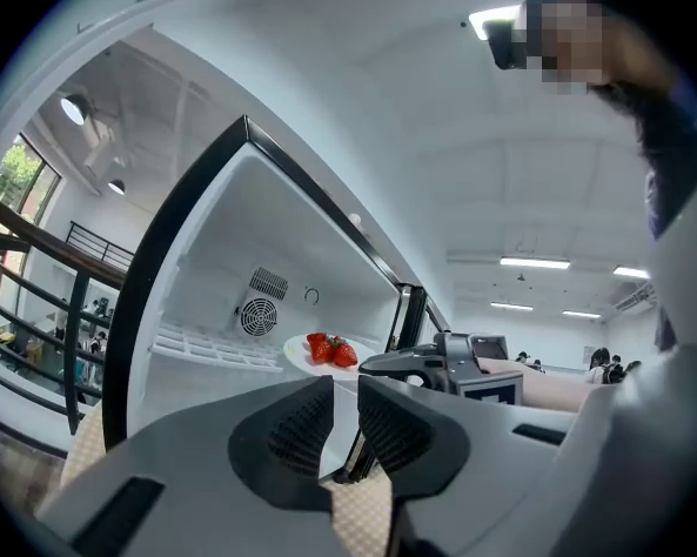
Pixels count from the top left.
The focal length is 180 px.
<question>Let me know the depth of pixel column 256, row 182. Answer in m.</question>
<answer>0.161</answer>
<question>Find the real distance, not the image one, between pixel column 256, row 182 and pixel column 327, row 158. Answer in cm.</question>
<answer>131.5</answer>
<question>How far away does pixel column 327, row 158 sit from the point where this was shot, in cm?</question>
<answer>119.7</answer>
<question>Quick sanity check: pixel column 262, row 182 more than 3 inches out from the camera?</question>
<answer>Yes.</answer>
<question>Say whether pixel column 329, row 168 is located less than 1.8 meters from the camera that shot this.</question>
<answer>Yes.</answer>
